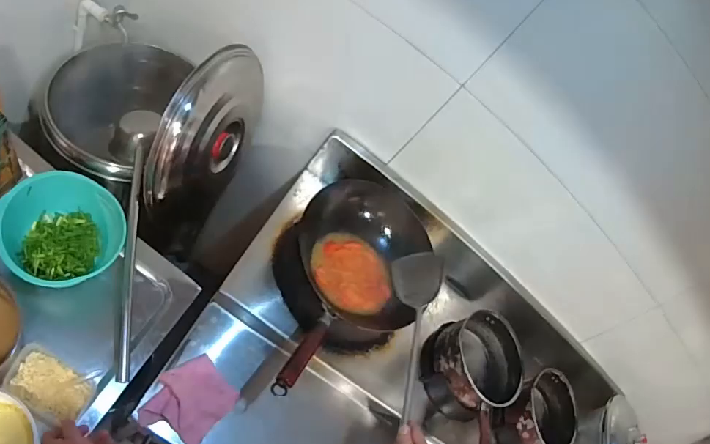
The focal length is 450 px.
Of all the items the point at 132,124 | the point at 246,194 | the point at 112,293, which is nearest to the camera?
the point at 112,293

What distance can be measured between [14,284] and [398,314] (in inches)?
31.34

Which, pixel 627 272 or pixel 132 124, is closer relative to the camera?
pixel 132 124

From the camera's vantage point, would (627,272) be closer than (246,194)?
Yes

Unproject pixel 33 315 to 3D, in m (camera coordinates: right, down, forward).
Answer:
(-0.551, 0.159, 0.620)

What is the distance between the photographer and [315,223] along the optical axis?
2.999 feet

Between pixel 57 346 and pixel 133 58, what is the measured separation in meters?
0.62

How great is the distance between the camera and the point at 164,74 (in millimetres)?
983

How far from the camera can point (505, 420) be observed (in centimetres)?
103.3

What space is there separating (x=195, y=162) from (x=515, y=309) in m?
0.97

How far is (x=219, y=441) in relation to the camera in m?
0.72

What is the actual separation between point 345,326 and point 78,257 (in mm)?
558

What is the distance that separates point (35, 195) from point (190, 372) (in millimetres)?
430

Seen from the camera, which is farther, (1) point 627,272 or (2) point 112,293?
(1) point 627,272

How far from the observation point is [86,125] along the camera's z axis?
2.602 feet

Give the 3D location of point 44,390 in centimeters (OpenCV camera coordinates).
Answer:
(-47.4, 26.3, 54.0)

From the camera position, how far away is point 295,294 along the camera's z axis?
879 mm

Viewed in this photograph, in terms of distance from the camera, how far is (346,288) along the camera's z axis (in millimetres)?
958

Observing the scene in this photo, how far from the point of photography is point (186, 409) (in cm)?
69.9

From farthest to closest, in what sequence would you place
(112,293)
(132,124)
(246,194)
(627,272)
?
(246,194) → (627,272) → (132,124) → (112,293)

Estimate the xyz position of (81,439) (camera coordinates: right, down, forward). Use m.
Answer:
(-0.368, 0.304, 0.484)

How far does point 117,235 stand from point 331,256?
457 millimetres

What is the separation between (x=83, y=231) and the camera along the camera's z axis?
701mm
